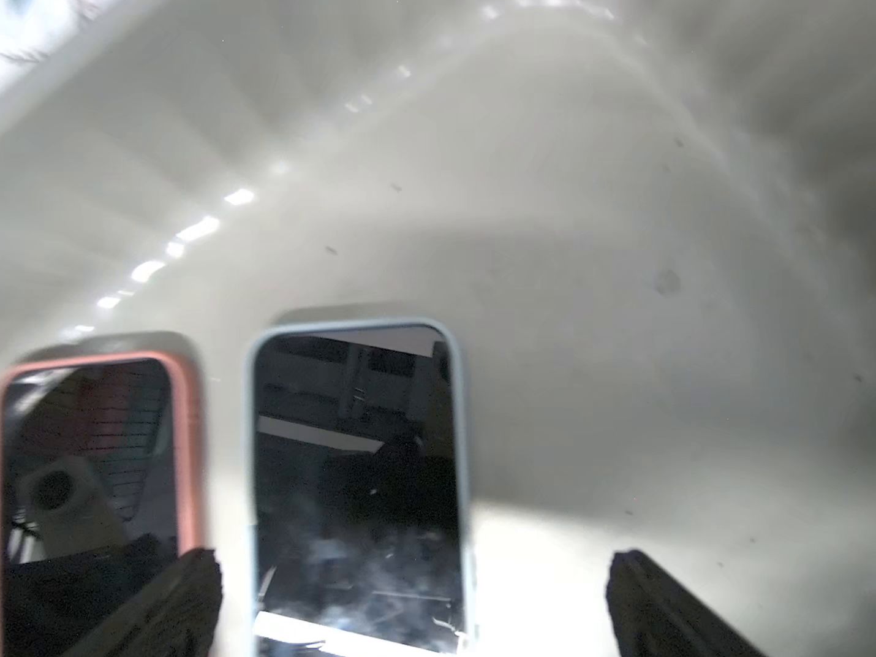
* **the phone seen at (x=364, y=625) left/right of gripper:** left
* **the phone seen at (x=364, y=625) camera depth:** 13.8 cm
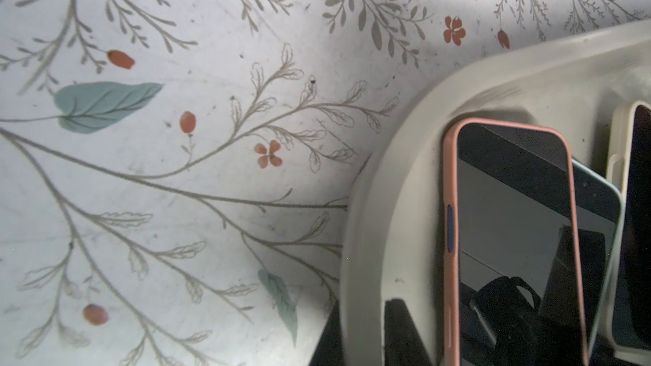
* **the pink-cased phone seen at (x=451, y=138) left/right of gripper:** right
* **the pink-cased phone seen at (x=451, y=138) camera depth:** 13.0 cm
